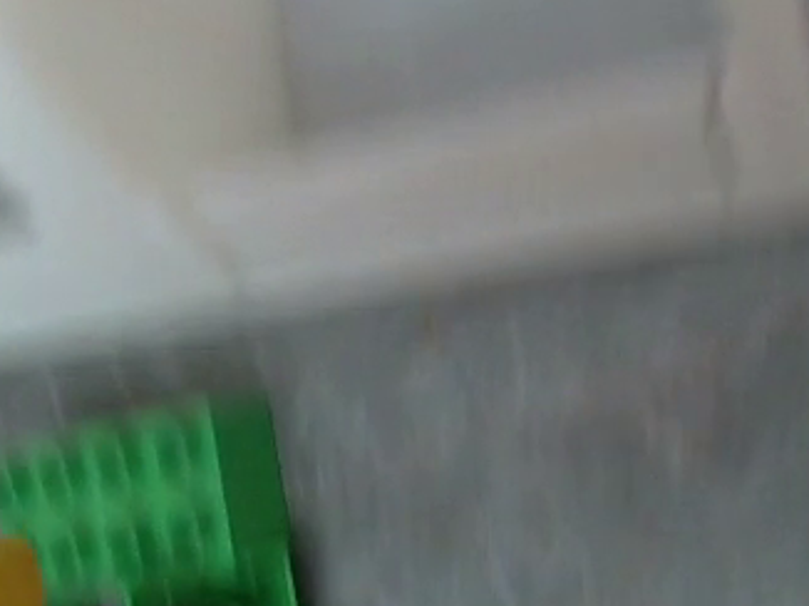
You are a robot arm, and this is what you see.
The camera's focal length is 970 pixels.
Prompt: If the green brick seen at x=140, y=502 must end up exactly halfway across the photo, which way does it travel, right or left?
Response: right

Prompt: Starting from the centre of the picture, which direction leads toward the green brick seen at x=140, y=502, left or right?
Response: left

